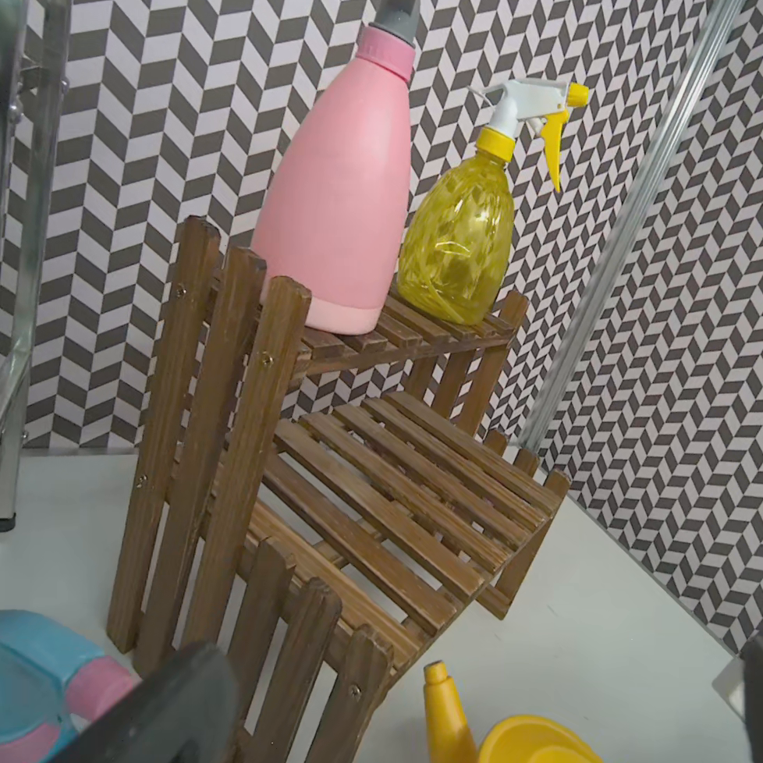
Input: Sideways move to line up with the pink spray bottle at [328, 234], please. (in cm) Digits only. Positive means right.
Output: -5.7
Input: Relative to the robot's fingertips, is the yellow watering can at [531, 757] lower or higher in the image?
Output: lower
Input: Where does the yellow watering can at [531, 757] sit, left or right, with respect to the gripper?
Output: right
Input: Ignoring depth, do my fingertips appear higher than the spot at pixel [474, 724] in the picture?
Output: yes
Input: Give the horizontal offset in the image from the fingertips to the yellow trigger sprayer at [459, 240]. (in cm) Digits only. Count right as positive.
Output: 1.9
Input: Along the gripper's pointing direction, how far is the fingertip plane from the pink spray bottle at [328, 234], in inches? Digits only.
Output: 8.3
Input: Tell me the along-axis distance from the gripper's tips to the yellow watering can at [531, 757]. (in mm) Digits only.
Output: 100
